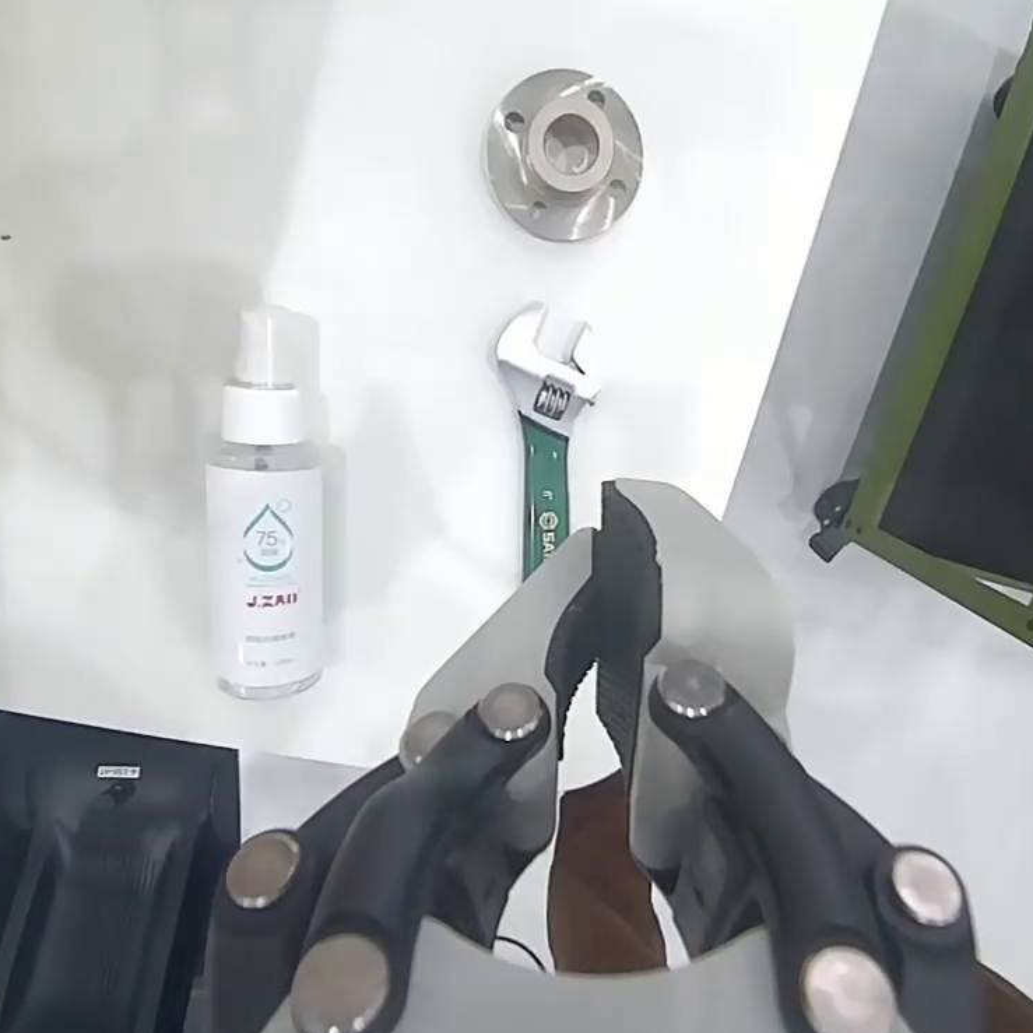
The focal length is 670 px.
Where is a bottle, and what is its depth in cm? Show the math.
Position in the image: (264, 484)
Opposite edges: (260, 309), (268, 698)
Size in pixels = sqrt((268 - 260)**2 + (698 - 309)**2) = 389 px
Real size ~ 14.3 cm
Depth = focal length * real size / size in pixels = 670 * 14.3 / 389 = 24.6 cm
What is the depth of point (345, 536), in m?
0.274
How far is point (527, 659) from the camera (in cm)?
9.8
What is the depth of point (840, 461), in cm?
95.9
